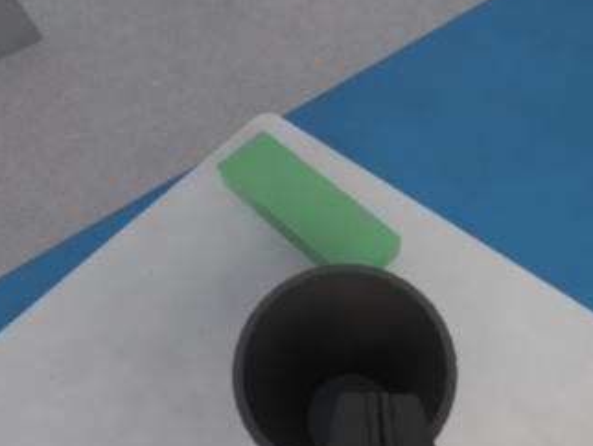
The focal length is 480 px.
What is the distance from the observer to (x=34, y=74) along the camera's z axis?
1.699 m

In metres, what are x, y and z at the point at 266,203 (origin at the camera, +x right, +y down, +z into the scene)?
(-0.016, -0.010, 0.268)

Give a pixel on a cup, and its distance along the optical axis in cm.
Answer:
(334, 354), 20.4 cm

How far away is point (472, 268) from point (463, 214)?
36 mm

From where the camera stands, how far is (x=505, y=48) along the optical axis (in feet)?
1.122

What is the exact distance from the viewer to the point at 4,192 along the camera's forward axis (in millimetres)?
1438

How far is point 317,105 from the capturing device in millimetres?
332

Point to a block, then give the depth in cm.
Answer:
(306, 205), 26.4 cm

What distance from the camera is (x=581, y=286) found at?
0.786 ft

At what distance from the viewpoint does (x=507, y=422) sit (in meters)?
0.207

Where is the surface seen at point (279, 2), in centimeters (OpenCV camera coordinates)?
(-5.2, -76.8, 177.2)

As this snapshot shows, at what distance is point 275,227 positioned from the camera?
27.8 cm

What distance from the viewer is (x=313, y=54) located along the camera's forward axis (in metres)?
1.609
